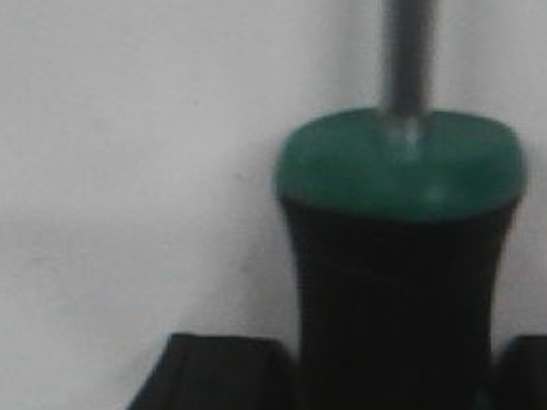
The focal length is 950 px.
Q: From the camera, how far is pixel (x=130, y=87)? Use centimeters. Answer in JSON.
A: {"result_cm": 11}
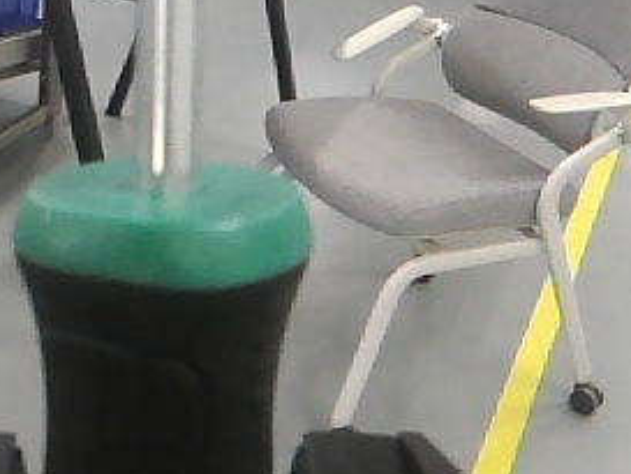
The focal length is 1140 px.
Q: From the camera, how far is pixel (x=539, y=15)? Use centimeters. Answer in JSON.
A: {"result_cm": 202}
